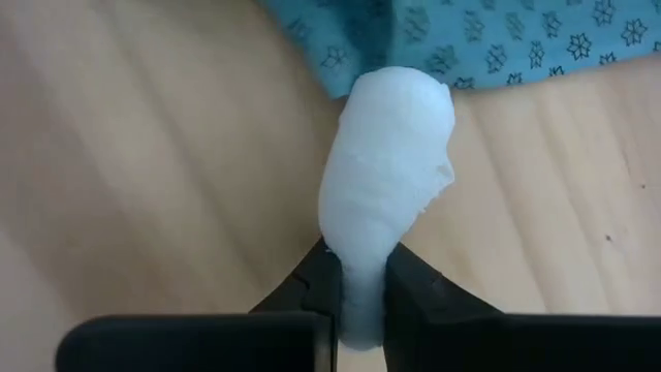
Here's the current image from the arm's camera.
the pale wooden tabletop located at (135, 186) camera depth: 8.7 centimetres
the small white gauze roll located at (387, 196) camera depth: 8.2 centimetres
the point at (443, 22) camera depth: 8.8 centimetres
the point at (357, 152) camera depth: 8.3 centimetres
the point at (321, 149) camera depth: 9.7 centimetres
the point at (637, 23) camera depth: 10.5 centimetres
